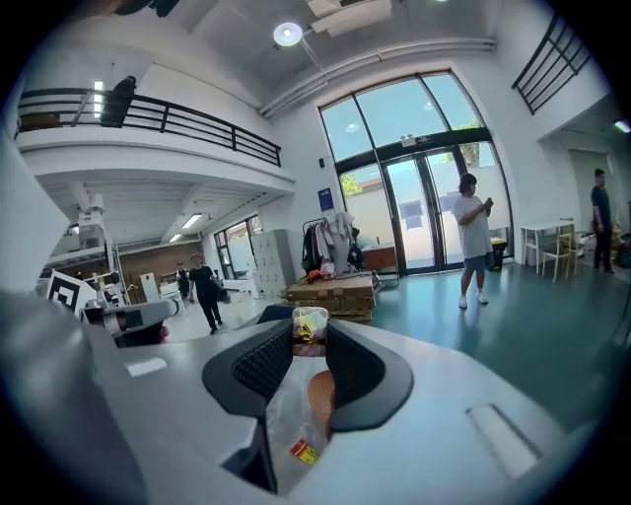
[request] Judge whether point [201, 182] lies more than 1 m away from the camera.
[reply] yes
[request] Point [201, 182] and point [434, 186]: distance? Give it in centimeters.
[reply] 398.9 cm
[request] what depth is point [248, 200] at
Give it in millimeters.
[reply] 3861 mm
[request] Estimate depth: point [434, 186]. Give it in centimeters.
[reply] 222.0 cm
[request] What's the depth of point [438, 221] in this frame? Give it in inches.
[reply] 90.5 in
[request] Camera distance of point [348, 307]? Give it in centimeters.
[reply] 182.2 cm
